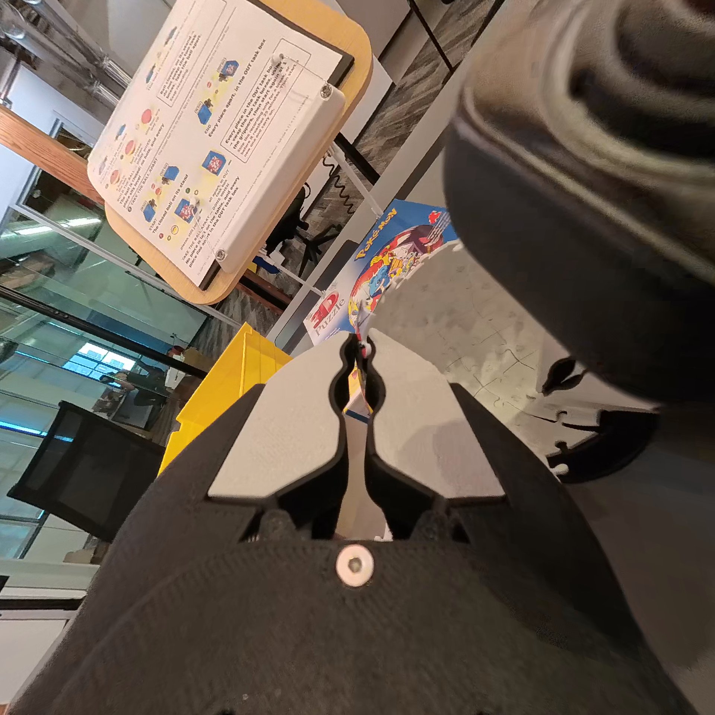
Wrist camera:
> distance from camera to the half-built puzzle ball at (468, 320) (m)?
0.184
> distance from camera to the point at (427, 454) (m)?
0.072
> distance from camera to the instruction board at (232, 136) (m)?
0.338
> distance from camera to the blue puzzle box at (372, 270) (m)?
0.326
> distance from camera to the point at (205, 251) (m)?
0.347
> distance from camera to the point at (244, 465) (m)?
0.069
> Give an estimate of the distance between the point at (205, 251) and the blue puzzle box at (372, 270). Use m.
0.194
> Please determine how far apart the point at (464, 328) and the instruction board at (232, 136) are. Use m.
0.346
